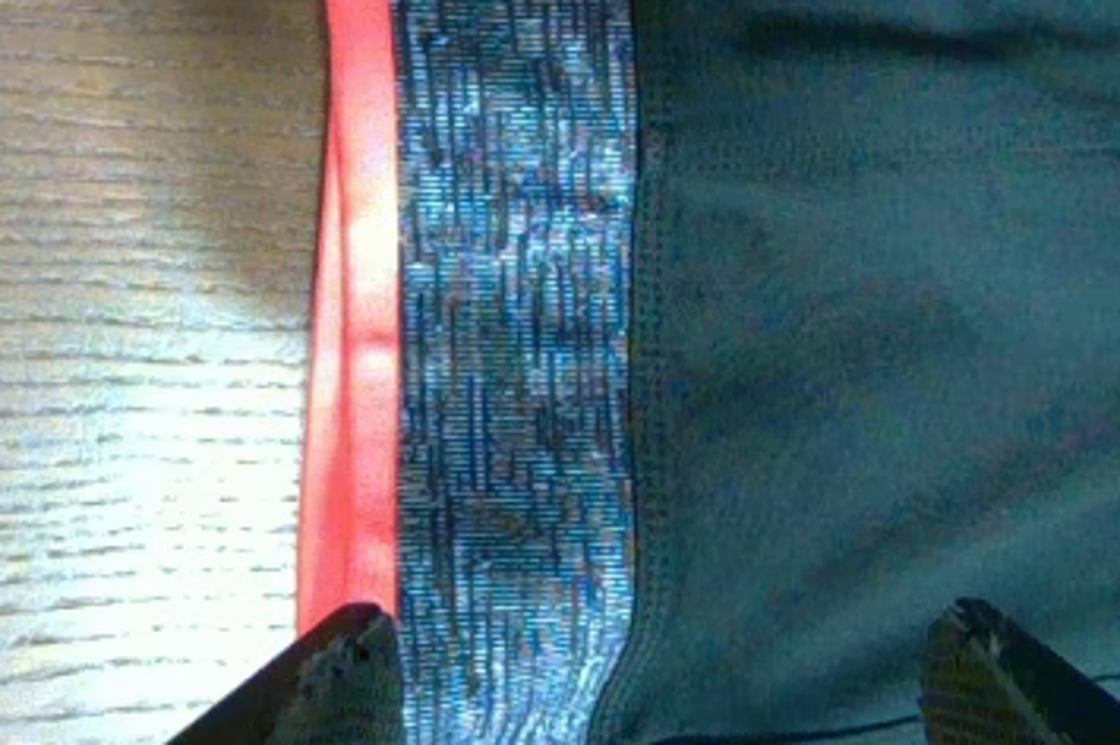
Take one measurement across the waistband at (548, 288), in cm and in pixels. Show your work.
Physical size ≈ 3.8 cm
Endpoints: (405, 292), (629, 286)
Apparent size = √((629 - 405)² + (292 - 286)²) = 224 px
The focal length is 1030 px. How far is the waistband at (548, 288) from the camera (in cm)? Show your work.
Depth = focal length × physical size / apparent size = 1030 × 3.8 / 224 = 17.5 cm
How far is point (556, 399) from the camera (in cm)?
17.9
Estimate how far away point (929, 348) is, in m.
0.197
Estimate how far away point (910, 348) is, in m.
0.196
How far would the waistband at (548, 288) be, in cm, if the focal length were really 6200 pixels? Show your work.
Depth = focal length × physical size / apparent size = 6200 × 3.8 / 224 = 105.2 cm
